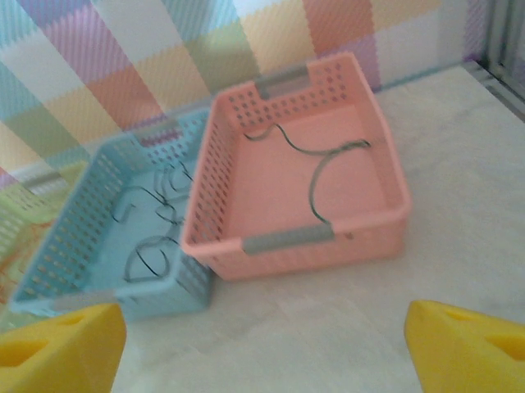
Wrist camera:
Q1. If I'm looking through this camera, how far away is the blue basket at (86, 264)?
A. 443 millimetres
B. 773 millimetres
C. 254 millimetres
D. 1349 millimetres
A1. A.

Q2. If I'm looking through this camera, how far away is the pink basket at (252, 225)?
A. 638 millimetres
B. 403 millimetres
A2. B.

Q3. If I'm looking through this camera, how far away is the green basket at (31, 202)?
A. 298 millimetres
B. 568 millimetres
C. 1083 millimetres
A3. B.

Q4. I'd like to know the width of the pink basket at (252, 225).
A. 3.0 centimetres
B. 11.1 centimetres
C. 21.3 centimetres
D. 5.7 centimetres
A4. C.

